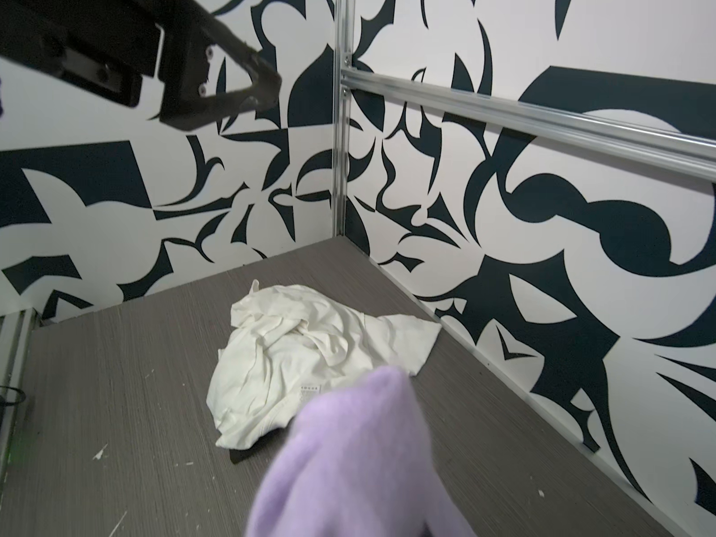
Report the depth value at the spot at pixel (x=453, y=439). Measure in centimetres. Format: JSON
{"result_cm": 47.1}

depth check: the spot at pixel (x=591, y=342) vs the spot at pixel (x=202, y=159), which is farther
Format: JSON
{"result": "spot at pixel (x=202, y=159)"}

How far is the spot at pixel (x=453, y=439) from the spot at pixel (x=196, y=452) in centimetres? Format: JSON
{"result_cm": 38.6}

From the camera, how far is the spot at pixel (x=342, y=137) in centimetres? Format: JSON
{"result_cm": 83.1}

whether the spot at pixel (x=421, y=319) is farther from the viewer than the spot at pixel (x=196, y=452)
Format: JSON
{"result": true}

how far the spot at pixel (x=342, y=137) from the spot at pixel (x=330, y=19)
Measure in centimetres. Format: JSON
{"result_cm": 24.1}

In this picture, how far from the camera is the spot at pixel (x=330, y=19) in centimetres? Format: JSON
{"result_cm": 69.3}

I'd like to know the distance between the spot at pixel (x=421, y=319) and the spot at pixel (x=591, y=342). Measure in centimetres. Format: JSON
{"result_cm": 29.7}

